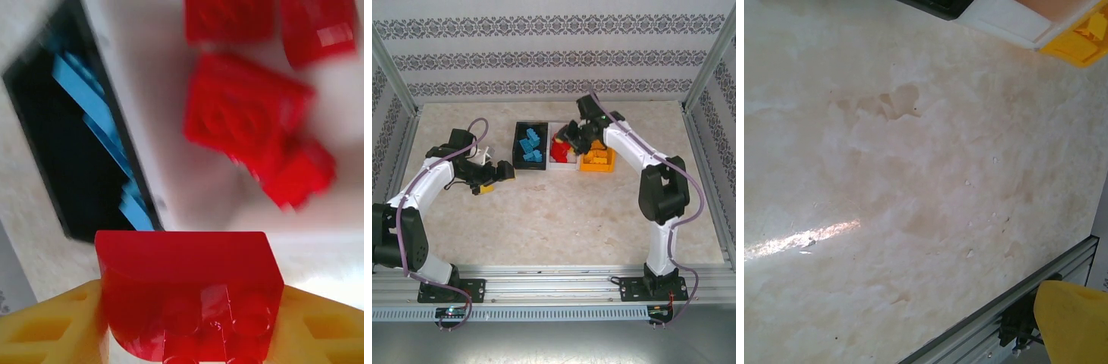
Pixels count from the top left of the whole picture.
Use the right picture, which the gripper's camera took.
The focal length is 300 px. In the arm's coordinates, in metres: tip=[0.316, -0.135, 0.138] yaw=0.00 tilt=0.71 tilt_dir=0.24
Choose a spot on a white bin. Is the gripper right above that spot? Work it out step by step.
White bin: at (1004, 18)
Going straight down, the gripper lands at: (759, 193)
Error right in the image ≈ 0.178 m
Error up in the image ≈ 0.116 m
Image right, in the arm's axes = (cos(yaw), sin(yaw)) = (cos(0.00), sin(0.00)) = (1.000, 0.000)
Image up, in the arm's axes = (-sin(yaw), cos(yaw)) = (0.000, 1.000)
Move = error right × image right + error up × image up = 0.178 × (1.000, 0.000) + 0.116 × (0.000, 1.000) = (0.178, 0.116) m
New position = tip + move = (0.316, -0.135) + (0.178, 0.116) = (0.494, -0.019) m
Length of the move = √(0.178² + 0.116²) = 0.212 m
Lined up (within 0.02 m)? 0.212 ≥ 0.02, so no
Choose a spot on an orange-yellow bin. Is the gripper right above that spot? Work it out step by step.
Orange-yellow bin: at (1084, 37)
Going straight down, the gripper lands at: (759, 193)
Error right in the image ≈ 0.313 m
Error up in the image ≈ 0.115 m
Image right, in the arm's axes = (cos(yaw), sin(yaw)) = (cos(0.00), sin(0.00)) = (1.000, 0.000)
Image up, in the arm's axes = (-sin(yaw), cos(yaw)) = (0.000, 1.000)
Move = error right × image right + error up × image up = 0.313 × (1.000, 0.000) + 0.115 × (0.000, 1.000) = (0.313, 0.115) m
New position = tip + move = (0.316, -0.135) + (0.313, 0.115) = (0.629, -0.020) m
Length of the move = √(0.313² + 0.115²) = 0.333 m
Lined up (within 0.02 m)? 0.333 ≥ 0.02, so no
